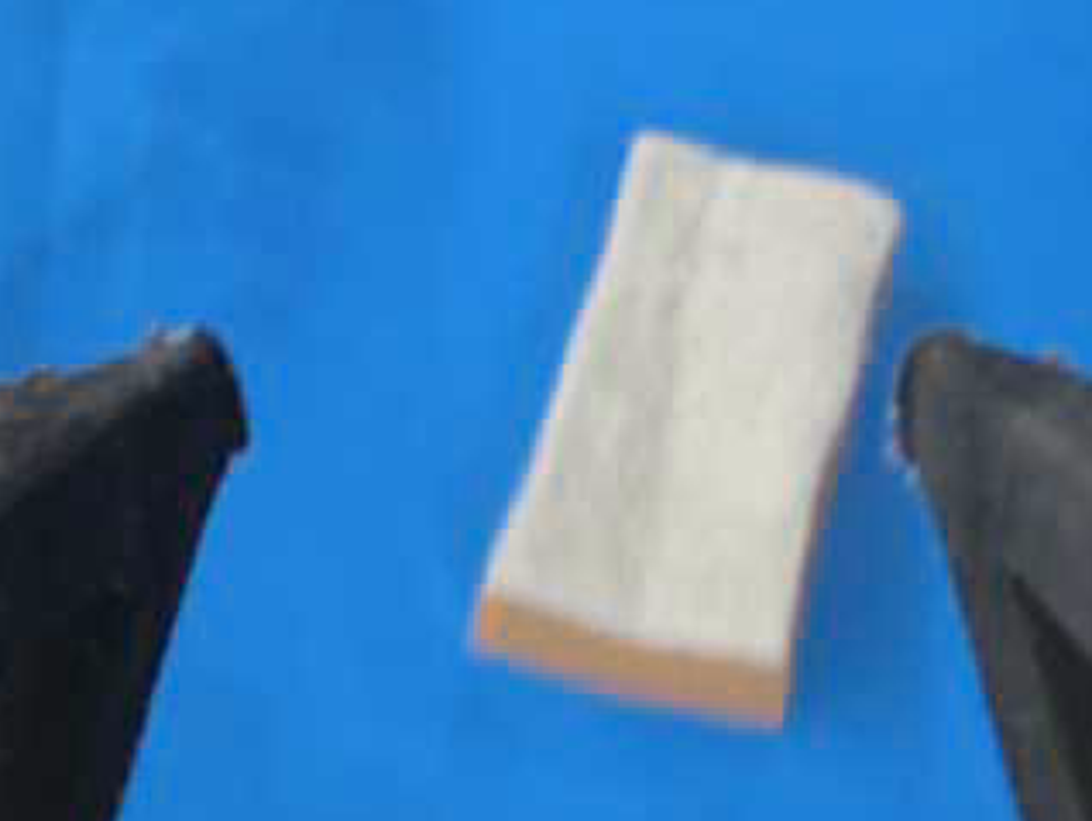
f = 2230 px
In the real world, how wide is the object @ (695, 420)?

I'd say 2.1 in.

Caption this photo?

A pale block with a tan edge rests between two dark gripper fingers.

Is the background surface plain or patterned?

Plain

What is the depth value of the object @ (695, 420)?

Its depth is about 16.4 in.

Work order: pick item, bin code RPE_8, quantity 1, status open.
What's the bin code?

The bin code is RPE_8.

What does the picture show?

It shows an off-white rectangular piece with a tan end lying on a bright blue surface, with a dark gripper finger on each side.

